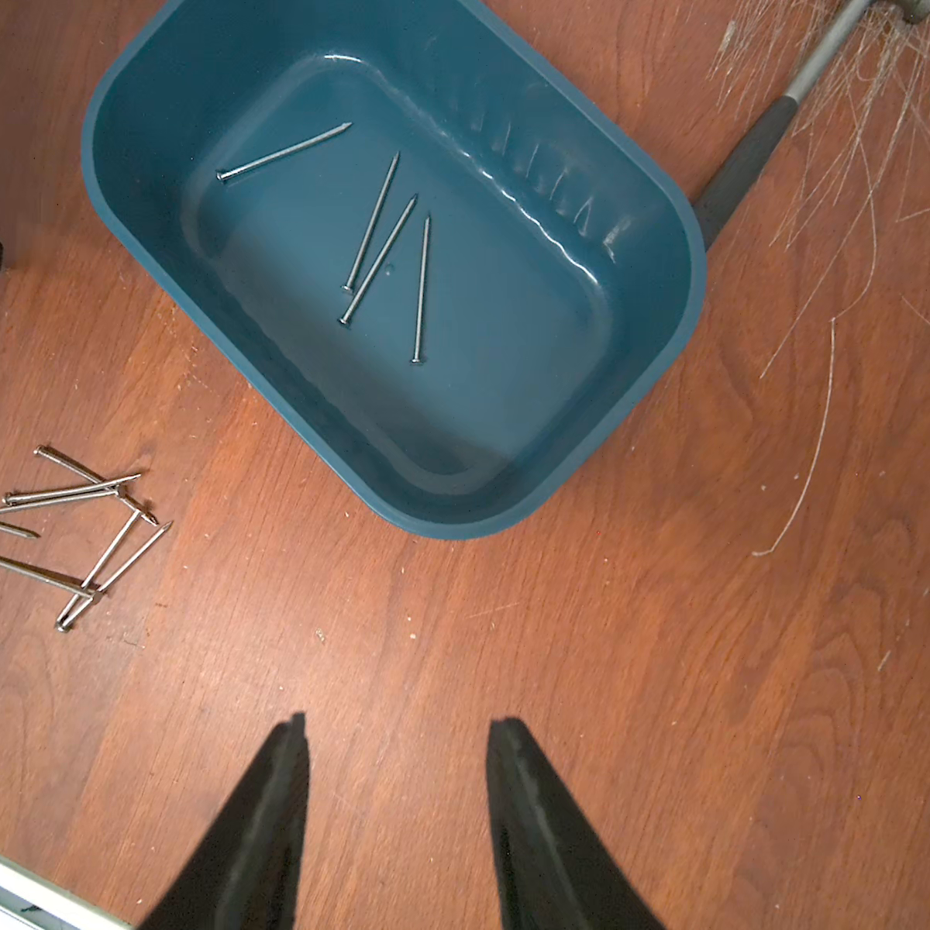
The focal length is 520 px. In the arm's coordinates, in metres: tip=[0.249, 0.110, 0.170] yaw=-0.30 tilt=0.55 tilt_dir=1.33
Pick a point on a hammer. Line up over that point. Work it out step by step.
Hammer: at (739, 172)
Going straight down, the gripper lands at: (423, 602)
Error right in the picture ≈ 0.150 m
Error up in the picture ≈ 0.193 m
Picture right, in the arm's axes = (cos(yaw), sin(yaw)) = (cos(-0.30), sin(-0.30)) = (0.955, -0.296)
Picture up, in the arm's axes = (-sin(yaw), cos(yaw)) = (0.296, 0.955)
Move = error right × picture right + error up × picture up = 0.150 × (0.955, -0.296) + 0.193 × (0.296, 0.955) = (0.200, 0.140) m
Target = tip + move = (0.249, 0.110) + (0.200, 0.140) = (0.449, 0.250) m
Distance to move = √(0.200² + 0.140²) = 0.244 m
Lined up before moving (within 0.02 m)? 0.244 ≥ 0.02, so no
